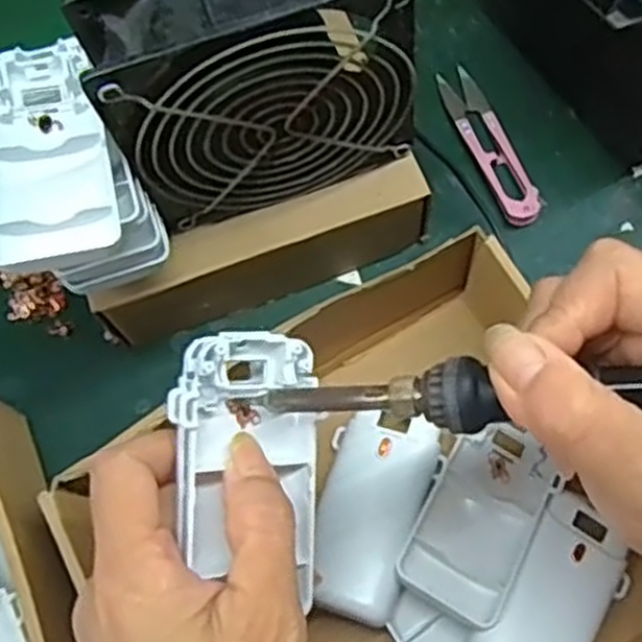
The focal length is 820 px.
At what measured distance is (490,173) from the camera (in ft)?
1.40

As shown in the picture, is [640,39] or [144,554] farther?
[640,39]

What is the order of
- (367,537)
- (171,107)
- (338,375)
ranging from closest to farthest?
1. (171,107)
2. (367,537)
3. (338,375)

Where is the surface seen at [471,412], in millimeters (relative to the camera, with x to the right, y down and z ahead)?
(44, 27, 243)

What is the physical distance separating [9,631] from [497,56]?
0.37 metres

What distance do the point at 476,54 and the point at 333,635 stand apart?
31.7 centimetres

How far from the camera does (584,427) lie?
217 mm

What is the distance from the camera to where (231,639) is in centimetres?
24.5

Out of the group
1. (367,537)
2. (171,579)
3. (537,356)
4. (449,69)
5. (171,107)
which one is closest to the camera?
(537,356)

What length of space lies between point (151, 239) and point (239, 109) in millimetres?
68

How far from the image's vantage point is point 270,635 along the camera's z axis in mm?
247

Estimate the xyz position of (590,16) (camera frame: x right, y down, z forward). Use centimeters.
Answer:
(13.1, -14.8, 38.3)

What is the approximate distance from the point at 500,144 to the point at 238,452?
246 millimetres

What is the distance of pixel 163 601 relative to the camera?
24.7 cm

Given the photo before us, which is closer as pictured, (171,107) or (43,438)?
(171,107)

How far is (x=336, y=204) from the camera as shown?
15.07 inches

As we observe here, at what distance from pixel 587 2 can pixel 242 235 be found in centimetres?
20.1

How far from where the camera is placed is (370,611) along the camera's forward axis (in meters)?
0.34

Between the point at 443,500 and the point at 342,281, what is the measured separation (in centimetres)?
12.1

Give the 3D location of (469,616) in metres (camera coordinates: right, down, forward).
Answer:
(0.060, 0.119, 0.341)

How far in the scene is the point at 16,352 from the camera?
0.42 meters

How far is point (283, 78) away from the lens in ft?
0.98
